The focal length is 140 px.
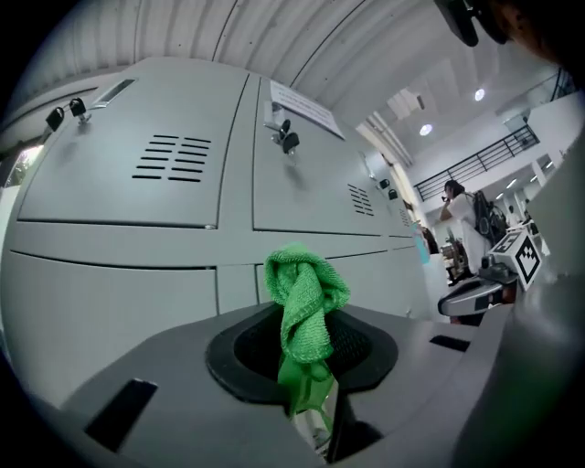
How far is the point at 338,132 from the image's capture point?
0.324 m

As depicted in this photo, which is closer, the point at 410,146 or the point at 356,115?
the point at 356,115

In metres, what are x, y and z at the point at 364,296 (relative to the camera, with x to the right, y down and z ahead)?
(0.098, 0.090, 0.175)

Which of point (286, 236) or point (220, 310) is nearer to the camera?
point (220, 310)

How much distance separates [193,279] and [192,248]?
2.3cm

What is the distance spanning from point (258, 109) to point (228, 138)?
0.110m

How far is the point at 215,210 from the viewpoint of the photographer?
108mm

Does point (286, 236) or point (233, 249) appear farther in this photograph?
point (286, 236)

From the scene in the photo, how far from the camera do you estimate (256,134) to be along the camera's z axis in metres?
0.161

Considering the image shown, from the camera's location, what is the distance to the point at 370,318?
6.3 centimetres

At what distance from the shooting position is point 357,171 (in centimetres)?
29.6

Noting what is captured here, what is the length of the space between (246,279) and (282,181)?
0.116 meters

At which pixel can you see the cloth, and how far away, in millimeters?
(304, 307), 72 millimeters

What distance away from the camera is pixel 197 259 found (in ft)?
0.296

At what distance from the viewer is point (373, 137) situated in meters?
3.587

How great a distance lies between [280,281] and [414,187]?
737.9 centimetres

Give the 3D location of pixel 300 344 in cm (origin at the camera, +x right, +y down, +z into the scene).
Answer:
(0.3, 6.6, 6.9)

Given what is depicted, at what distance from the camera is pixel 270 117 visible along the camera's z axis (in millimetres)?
189

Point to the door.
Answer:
[110, 301]
